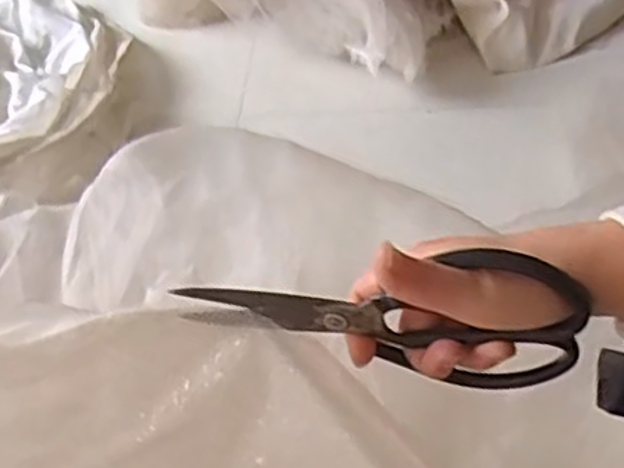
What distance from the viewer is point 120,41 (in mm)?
1549

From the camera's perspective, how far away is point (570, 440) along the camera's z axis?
0.547 metres

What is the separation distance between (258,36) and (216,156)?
82.0cm

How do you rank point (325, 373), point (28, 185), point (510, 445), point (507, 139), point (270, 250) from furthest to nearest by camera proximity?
1. point (507, 139)
2. point (28, 185)
3. point (270, 250)
4. point (510, 445)
5. point (325, 373)

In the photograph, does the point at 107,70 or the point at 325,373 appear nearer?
the point at 325,373

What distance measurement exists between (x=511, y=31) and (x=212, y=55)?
519 mm

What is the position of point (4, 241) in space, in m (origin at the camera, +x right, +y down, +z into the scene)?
(-0.323, 0.008, 0.914)

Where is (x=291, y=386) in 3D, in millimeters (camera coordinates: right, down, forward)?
(-10, 74, 414)

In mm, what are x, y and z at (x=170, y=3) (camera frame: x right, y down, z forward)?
(-265, -432, 1616)

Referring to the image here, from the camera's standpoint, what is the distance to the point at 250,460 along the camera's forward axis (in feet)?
1.412

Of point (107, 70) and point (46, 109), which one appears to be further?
point (107, 70)

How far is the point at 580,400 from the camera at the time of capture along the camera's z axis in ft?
1.803

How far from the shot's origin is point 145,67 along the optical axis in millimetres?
1512

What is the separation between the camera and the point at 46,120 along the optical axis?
4.246ft

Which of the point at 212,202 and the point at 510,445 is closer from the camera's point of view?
the point at 510,445

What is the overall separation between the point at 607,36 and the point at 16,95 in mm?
994

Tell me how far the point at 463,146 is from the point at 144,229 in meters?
0.755

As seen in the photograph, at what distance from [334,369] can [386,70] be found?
1.066 metres

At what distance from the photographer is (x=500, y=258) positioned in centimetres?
36.7

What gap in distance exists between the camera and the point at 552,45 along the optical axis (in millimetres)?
1437

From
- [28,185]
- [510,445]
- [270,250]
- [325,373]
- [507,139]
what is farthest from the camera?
[507,139]

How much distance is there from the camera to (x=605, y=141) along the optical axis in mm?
1095

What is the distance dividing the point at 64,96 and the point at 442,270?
3.643 ft
